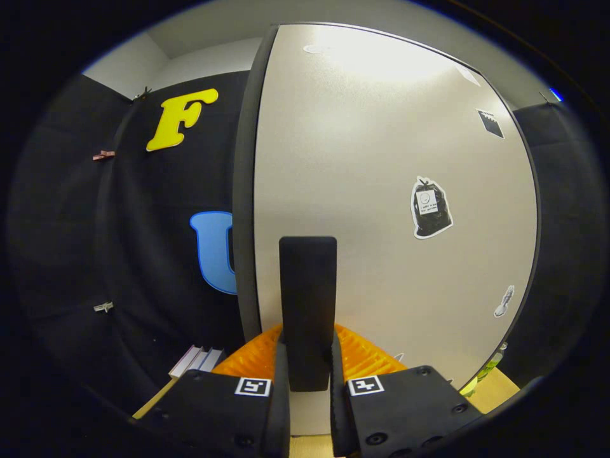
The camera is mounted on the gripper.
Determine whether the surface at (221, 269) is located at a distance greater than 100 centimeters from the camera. no
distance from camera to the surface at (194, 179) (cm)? 58.9 centimeters
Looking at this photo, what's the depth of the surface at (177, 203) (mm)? 588 millimeters
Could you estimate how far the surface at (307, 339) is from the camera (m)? 0.111 meters
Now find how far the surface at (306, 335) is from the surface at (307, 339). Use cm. 0.3 centimeters
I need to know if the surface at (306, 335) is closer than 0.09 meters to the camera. no
